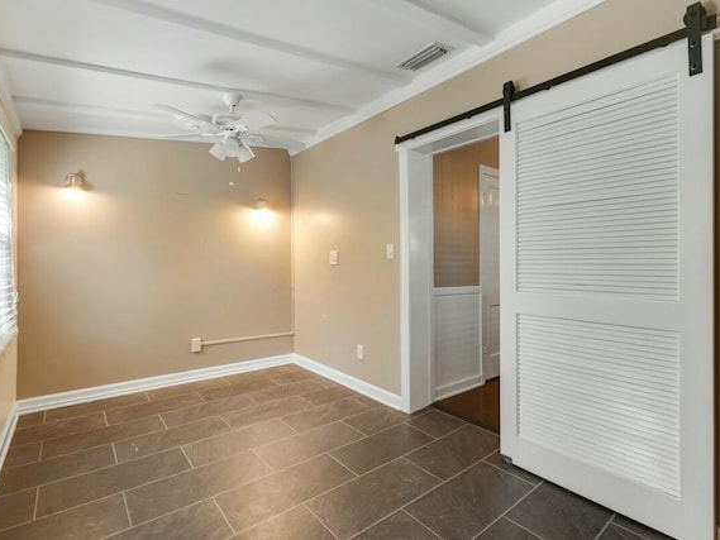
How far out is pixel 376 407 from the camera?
3251 millimetres

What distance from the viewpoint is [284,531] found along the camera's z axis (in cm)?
179

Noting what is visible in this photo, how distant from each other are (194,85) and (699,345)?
130 inches

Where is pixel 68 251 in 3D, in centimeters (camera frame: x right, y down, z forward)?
(-261, -17, 360)

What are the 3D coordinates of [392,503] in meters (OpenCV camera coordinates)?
(0.17, 1.18, 1.98)

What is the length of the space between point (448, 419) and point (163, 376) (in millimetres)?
2823

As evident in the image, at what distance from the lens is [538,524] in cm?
180

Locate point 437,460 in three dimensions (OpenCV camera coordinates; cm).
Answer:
(47, 116, 238)

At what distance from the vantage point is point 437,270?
3390 mm

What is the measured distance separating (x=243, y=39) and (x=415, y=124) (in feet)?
4.34

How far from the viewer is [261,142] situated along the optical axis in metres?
3.41

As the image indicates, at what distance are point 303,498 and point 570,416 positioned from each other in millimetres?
1447

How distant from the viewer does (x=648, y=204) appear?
66.8 inches

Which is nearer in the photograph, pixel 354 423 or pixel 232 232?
pixel 354 423

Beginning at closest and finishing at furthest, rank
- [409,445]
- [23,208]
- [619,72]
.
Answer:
[619,72], [409,445], [23,208]

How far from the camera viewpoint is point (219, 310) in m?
4.28

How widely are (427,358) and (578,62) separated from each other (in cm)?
224

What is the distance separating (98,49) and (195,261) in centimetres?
215

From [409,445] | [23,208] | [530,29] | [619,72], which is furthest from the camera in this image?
[23,208]

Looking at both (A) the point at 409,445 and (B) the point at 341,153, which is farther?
(B) the point at 341,153

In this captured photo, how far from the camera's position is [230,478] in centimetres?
225

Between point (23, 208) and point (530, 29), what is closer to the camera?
point (530, 29)

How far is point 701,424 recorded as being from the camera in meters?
1.55
